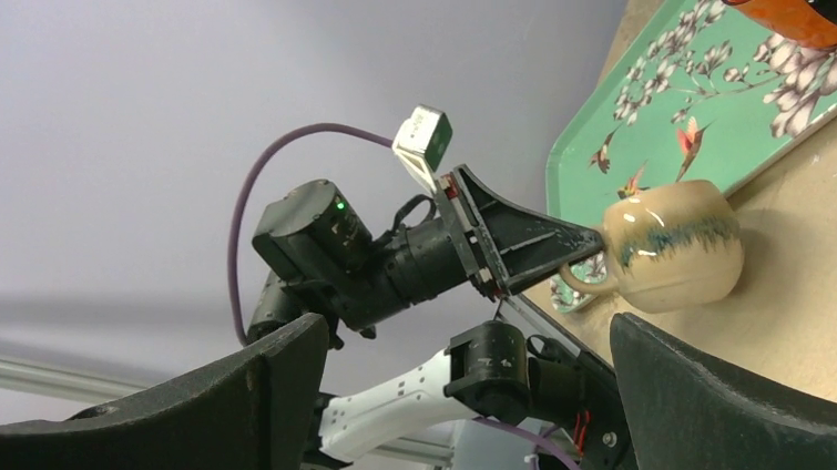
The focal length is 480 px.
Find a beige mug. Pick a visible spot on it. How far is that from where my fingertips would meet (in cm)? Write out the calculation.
Where the fingertips would meet: pixel (468, 323), depth ~ 15.0 cm
Beige mug: pixel (674, 257), depth ~ 33.0 cm
Ahead = object depth - fingertip depth = 33.0 - 15.0 = 18.0 cm
Right of the fingertips ~ 14.0 cm
Down from the fingertips ~ -2.6 cm
Distance = sqrt(ahead**2 + right**2 + down**2) = sqrt(18.0**2 + 14.0**2 + (-2.6)**2) = 23.0 cm
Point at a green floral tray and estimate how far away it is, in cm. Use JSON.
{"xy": [714, 94], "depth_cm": 45.8}
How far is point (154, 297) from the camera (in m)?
0.667
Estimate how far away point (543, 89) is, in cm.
72.3
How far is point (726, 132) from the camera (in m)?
0.430
